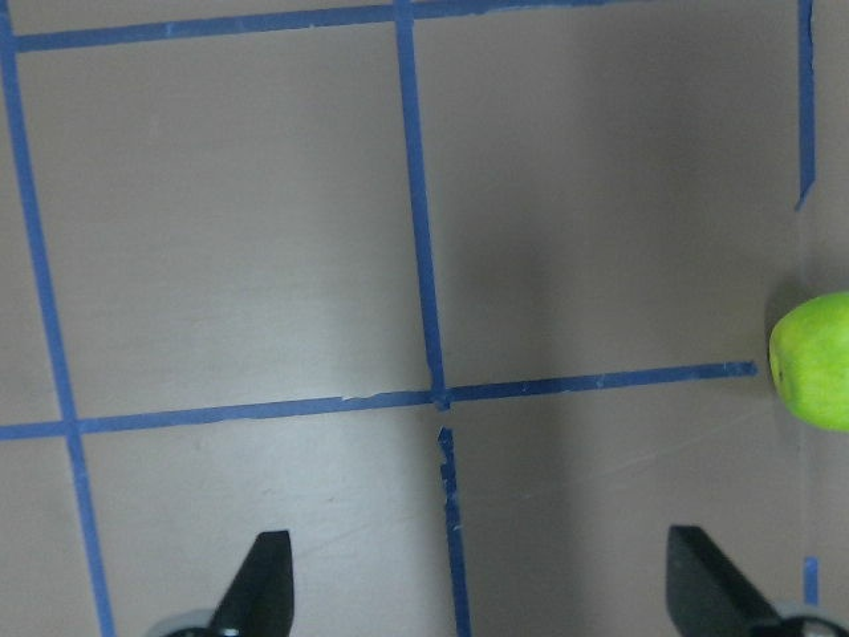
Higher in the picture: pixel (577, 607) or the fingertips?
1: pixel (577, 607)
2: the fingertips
2

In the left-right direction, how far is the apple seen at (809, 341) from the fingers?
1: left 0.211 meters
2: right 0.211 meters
2

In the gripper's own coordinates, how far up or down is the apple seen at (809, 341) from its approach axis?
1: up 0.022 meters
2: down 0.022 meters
1

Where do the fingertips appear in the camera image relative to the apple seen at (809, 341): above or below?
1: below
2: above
1

